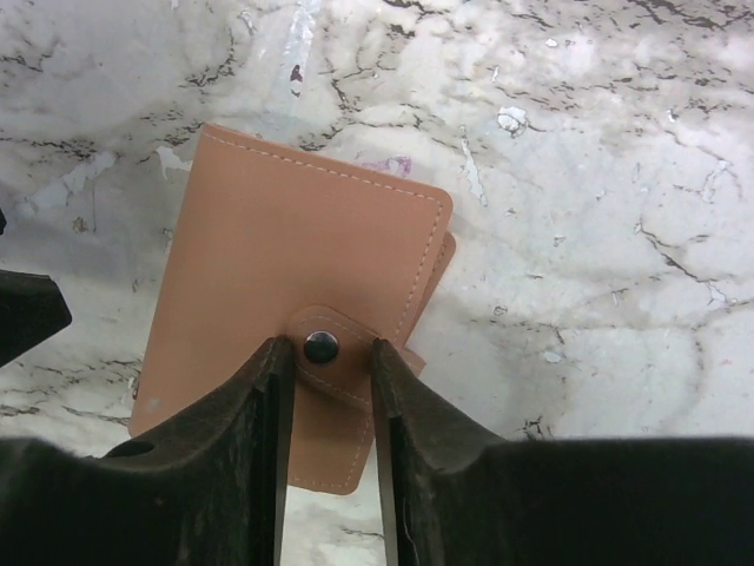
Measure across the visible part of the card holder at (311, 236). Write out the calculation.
Physical span ≈ 7.3 cm
Edge pixels: (162, 279), (403, 347)
Span in pixels = sqrt((403 - 162)^2 + (347 - 279)^2) = 250 px
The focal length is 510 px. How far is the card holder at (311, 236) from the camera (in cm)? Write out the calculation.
Distance from the camera = focal length * physical span / span in pixels = 510 * 7.3 / 250 = 14.9 cm
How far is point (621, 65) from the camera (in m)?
0.135
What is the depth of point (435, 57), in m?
0.138
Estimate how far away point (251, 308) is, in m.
0.149
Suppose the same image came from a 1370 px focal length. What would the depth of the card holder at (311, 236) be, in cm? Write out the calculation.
Distance from the camera = focal length * physical span / span in pixels = 1370 * 7.3 / 250 = 40.0 cm
